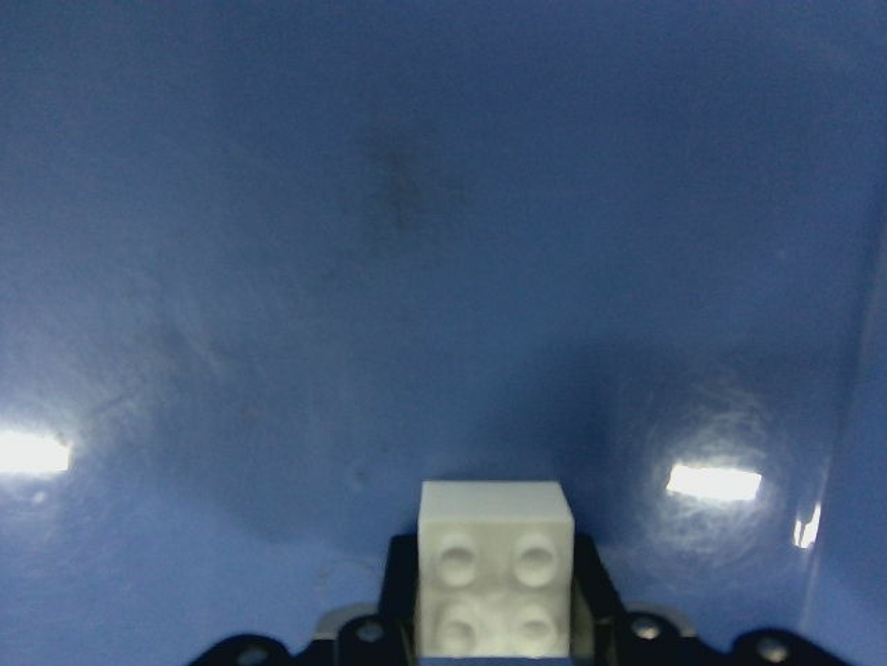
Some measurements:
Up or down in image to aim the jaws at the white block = Up
